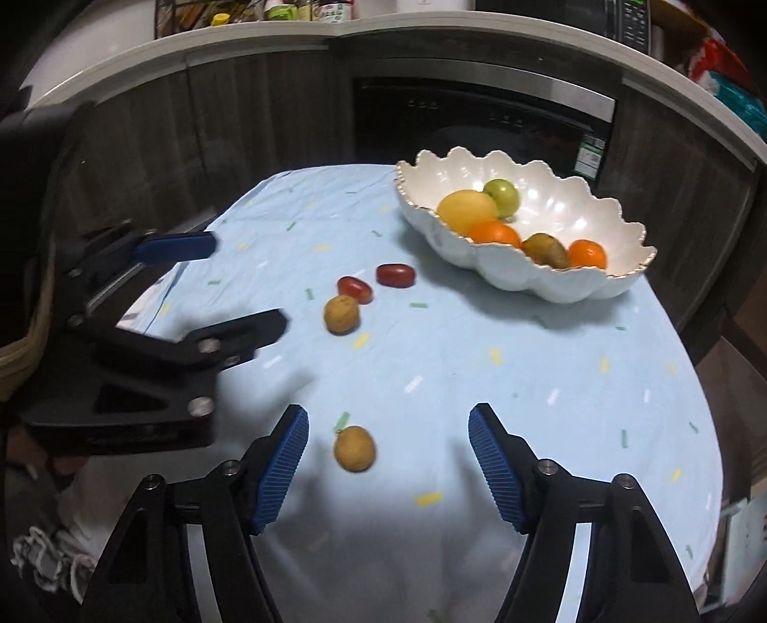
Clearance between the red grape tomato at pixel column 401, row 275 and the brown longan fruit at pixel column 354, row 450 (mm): 131
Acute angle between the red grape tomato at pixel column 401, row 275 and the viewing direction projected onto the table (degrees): 85
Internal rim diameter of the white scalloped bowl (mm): 273
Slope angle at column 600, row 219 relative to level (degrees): 55
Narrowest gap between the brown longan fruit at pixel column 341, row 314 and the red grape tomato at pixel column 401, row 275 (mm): 45
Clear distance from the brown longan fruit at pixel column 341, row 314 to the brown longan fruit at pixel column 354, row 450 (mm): 75
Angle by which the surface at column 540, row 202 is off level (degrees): 42
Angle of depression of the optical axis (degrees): 45
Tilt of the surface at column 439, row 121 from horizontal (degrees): 89
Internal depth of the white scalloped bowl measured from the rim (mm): 59
